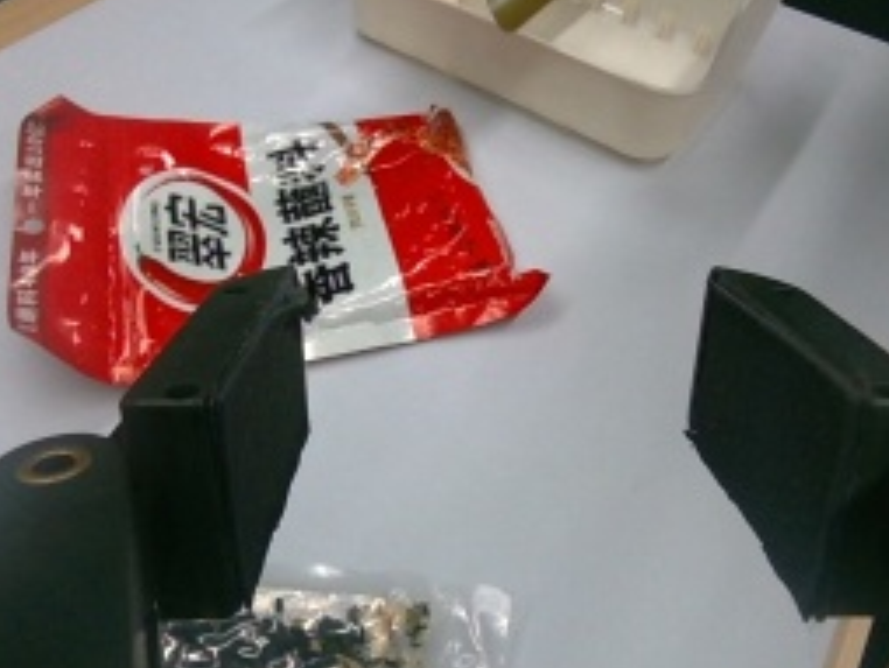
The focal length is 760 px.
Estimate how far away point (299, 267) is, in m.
0.340
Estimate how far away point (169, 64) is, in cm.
43.2
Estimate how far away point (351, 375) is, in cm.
31.7
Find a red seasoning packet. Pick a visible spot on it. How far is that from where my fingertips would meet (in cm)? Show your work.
Where the fingertips would meet: at (488, 327), depth ≈ 10.8 cm
Red seasoning packet: at (169, 208), depth ≈ 34.9 cm
Ahead = object depth - fingertip depth = 34.9 - 10.8 = 24.1 cm
Right of the fingertips ≈ -13.6 cm
Down from the fingertips ≈ -6.6 cm
Distance = √(ahead² + right² + down²) = √(24.1² + (-13.6)² + (-6.6)²) = 28.4 cm
